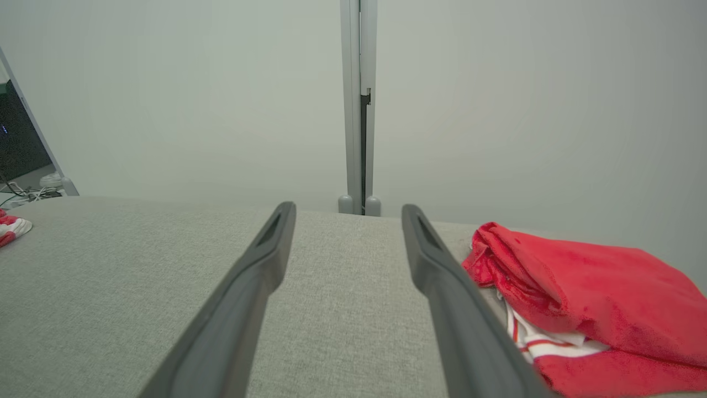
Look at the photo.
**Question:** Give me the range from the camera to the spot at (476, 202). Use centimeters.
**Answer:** about 62.6 centimeters

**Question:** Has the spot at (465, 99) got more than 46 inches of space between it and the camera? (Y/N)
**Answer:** N

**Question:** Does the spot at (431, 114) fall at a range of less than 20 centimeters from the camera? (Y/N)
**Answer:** N

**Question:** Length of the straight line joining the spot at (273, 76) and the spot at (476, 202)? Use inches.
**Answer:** about 21.3 inches

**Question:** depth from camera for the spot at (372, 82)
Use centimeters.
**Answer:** about 55.3 centimeters

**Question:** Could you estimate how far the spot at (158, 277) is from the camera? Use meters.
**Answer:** about 0.278 meters

